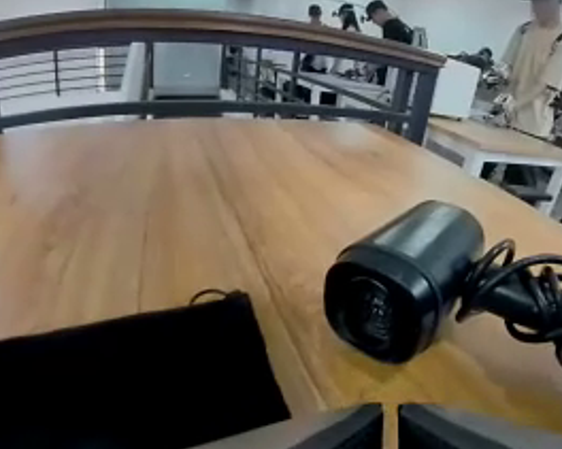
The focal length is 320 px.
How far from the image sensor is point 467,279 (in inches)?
6.65

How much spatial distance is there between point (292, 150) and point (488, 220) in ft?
1.135

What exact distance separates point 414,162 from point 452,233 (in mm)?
425

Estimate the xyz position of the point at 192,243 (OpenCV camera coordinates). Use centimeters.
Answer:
(-7.9, 1.7, 29.9)

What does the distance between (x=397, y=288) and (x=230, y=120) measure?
2.178 ft

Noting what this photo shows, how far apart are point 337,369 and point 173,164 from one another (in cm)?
38.4

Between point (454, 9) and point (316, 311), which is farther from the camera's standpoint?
point (454, 9)

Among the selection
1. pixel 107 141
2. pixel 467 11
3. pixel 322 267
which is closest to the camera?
pixel 322 267

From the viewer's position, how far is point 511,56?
1518 millimetres

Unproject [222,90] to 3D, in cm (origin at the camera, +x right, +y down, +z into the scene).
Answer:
(-110.2, -235.1, 574.5)

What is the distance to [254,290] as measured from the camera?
0.245 metres

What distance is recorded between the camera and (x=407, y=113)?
1.015 m

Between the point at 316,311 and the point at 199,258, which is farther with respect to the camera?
the point at 199,258

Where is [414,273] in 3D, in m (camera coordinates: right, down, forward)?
(0.068, 0.026, 0.156)

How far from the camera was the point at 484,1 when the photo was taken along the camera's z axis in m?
3.629

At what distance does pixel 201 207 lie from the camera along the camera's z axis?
361mm

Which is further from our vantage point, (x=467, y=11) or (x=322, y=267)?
(x=467, y=11)

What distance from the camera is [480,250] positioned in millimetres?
188

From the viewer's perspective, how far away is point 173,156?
50.1 cm

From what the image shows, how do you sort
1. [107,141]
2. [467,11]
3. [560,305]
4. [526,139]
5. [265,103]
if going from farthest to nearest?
[467,11]
[526,139]
[265,103]
[107,141]
[560,305]

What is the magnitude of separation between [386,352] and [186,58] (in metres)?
6.502

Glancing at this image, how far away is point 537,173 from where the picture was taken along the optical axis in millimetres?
1360

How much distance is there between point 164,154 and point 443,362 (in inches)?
18.84
